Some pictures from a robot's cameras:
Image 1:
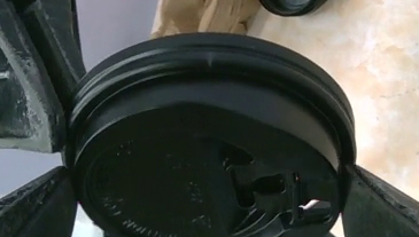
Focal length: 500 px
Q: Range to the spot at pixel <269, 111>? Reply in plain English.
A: Seen from the camera, the spot at pixel <269, 111> lies at a depth of 4.9 inches.
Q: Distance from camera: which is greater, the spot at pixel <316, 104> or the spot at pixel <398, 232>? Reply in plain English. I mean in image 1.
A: Of the spot at pixel <316, 104> and the spot at pixel <398, 232>, the more remote from the camera is the spot at pixel <316, 104>.
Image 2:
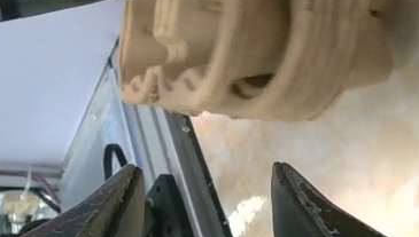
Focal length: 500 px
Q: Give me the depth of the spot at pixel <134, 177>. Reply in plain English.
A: In this image, the depth of the spot at pixel <134, 177> is roughly 5.2 inches.
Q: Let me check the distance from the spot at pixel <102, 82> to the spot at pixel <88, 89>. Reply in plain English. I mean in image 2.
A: The segment joining the spot at pixel <102, 82> and the spot at pixel <88, 89> has a length of 1.1 inches.
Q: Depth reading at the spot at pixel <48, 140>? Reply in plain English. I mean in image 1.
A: The spot at pixel <48, 140> appears at a camera distance of 5.6 inches.
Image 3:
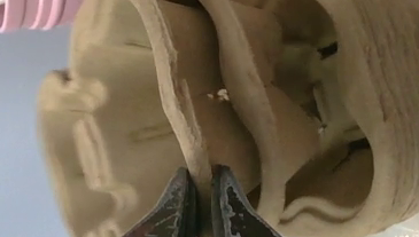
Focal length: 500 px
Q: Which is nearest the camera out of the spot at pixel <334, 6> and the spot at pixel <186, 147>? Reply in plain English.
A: Of the spot at pixel <334, 6> and the spot at pixel <186, 147>, the shallower in depth is the spot at pixel <186, 147>.
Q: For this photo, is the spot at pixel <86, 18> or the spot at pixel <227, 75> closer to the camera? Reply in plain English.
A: The nearer to the camera, of the spot at pixel <86, 18> and the spot at pixel <227, 75>, is the spot at pixel <227, 75>.
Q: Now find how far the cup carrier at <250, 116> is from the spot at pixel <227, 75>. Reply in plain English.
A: The cup carrier at <250, 116> lies at a distance from the spot at pixel <227, 75> of about 0.5 inches.
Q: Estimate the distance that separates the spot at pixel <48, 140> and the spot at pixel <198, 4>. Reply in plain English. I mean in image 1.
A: The 3D distance between the spot at pixel <48, 140> and the spot at pixel <198, 4> comes to 18.6 inches.
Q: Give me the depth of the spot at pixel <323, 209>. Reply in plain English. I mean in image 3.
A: The z-distance from the camera to the spot at pixel <323, 209> is 7.1 inches.
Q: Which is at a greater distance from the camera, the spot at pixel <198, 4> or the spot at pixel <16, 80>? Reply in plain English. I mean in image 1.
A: Between the spot at pixel <198, 4> and the spot at pixel <16, 80>, the greater distance from the camera belongs to the spot at pixel <198, 4>.
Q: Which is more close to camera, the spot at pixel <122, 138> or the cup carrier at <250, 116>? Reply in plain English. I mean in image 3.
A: Measured from the camera, the closer of the spot at pixel <122, 138> and the cup carrier at <250, 116> is the cup carrier at <250, 116>.
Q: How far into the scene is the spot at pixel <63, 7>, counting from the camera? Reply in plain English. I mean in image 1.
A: The depth at the spot at pixel <63, 7> is 7.0 inches.
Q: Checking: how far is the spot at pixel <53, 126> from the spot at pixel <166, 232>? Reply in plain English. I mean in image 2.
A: Between the spot at pixel <53, 126> and the spot at pixel <166, 232>, the distance is 12.1 inches.
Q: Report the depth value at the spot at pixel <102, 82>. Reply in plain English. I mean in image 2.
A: The distance from the camera to the spot at pixel <102, 82> is 23.6 inches.
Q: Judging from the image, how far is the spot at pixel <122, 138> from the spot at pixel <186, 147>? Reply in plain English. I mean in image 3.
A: A straight line from the spot at pixel <122, 138> to the spot at pixel <186, 147> would be 2.3 inches long.
